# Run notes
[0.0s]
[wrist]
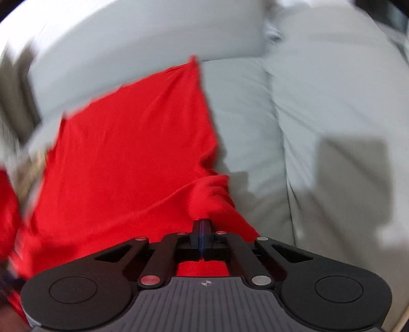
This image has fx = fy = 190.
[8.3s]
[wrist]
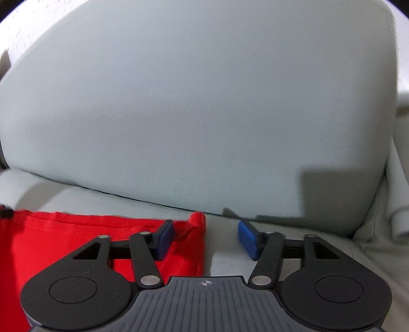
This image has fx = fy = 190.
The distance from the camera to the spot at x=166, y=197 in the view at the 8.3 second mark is 8.1 inches.
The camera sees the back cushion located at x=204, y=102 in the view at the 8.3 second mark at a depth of 6.0 inches.
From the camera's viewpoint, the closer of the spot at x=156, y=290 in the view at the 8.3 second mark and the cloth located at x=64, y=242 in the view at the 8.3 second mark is the spot at x=156, y=290 in the view at the 8.3 second mark.
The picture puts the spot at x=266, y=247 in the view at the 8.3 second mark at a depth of 3.1 inches.
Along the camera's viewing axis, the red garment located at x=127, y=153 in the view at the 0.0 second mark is 10.2 inches out.
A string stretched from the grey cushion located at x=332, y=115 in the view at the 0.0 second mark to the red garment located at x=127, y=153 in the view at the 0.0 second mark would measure 10.9 inches.
